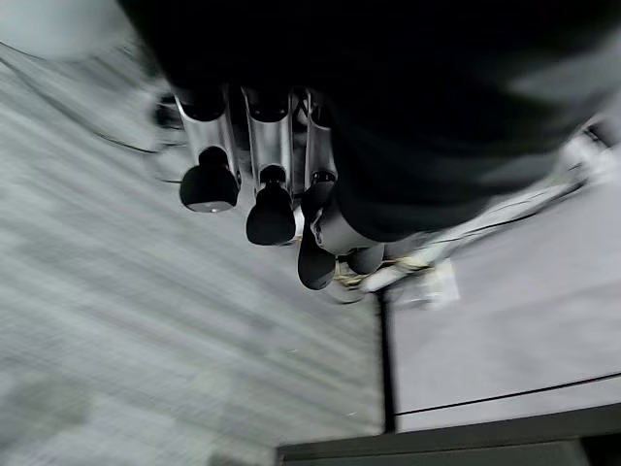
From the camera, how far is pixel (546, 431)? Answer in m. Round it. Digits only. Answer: 0.21
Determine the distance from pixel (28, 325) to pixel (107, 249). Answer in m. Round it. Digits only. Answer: 0.19
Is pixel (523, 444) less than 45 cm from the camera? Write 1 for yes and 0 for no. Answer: 1
